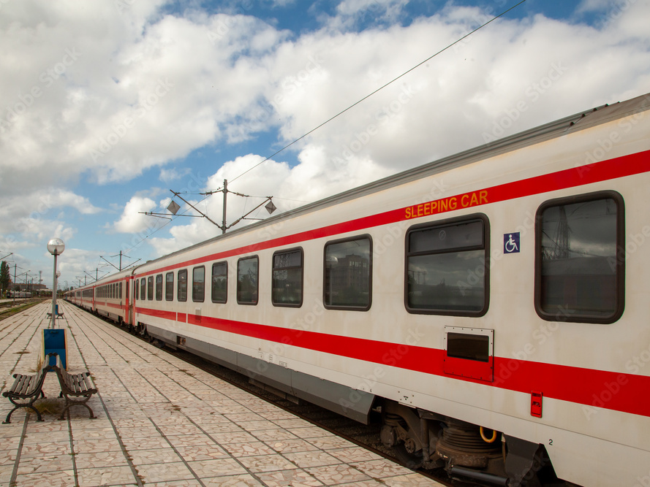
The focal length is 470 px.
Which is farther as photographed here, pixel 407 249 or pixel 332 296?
pixel 332 296

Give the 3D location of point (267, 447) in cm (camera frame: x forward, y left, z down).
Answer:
(539, 65, 233)

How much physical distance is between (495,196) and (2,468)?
5.20m

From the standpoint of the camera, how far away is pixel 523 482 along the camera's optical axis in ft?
12.5

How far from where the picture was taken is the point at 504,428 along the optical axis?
3.83 m

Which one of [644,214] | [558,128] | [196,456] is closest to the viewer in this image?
[644,214]

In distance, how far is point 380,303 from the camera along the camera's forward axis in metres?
5.31

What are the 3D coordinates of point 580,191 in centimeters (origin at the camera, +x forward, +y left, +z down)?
(351, -189, -38)

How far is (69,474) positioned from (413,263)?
385cm

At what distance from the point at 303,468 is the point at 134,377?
6.31 m

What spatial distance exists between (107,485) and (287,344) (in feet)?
11.3

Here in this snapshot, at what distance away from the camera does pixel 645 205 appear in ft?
10.3

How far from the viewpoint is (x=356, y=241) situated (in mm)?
5892

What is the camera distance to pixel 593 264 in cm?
339

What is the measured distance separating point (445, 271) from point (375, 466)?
2.16 metres

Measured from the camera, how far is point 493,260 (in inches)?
161

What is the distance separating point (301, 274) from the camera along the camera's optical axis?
7.01m

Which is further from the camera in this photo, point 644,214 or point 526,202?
point 526,202

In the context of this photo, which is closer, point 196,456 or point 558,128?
point 558,128

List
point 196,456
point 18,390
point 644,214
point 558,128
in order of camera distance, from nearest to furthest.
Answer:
point 644,214, point 558,128, point 196,456, point 18,390

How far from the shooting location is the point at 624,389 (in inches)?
122

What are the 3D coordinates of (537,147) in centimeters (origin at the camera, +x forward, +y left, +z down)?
(394, -176, -79)

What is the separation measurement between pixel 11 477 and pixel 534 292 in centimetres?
481
